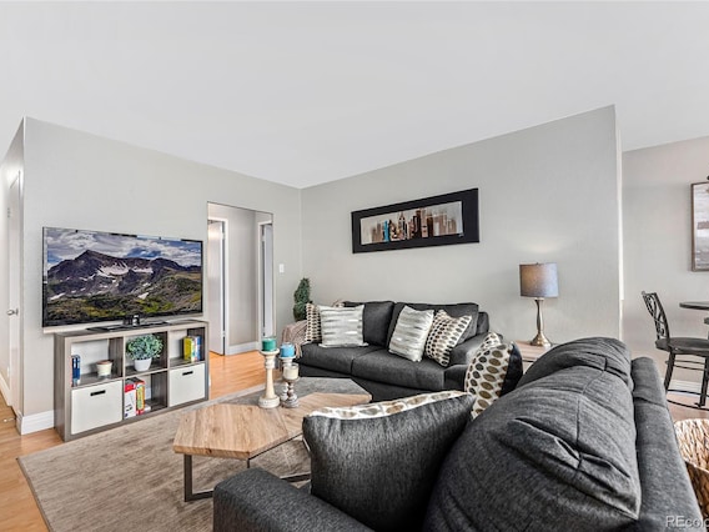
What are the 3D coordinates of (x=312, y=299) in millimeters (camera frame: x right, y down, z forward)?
(-595, 470, 5043)

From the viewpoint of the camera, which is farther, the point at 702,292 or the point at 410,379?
the point at 702,292

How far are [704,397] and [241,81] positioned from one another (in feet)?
14.4

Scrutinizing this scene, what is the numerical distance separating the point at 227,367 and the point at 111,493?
9.00ft

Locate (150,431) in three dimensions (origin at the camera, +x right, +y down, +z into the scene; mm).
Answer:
(-1578, 1279, 2720)

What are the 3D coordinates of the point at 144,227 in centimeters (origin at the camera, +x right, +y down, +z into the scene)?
(-204, -37, 341)

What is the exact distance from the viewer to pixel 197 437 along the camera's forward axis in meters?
1.67

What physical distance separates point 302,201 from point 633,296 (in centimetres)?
409

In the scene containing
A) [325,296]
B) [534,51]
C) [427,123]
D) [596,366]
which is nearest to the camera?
[596,366]

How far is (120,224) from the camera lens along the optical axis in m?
3.25

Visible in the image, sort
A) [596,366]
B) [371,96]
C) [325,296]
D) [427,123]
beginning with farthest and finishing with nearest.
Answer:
[325,296]
[427,123]
[371,96]
[596,366]

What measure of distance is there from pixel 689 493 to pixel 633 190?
3.96m

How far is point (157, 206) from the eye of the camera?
11.6 feet

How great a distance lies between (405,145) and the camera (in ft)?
11.9

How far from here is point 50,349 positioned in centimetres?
283

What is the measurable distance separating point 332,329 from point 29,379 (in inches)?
98.0

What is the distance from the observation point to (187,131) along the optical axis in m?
3.10

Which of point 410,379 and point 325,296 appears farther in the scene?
point 325,296

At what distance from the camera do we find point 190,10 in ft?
5.69

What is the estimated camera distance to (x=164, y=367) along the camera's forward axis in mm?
3173

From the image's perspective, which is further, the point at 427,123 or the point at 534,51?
the point at 427,123

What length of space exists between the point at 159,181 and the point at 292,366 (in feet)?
8.55

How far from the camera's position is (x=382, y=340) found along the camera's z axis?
12.0 feet
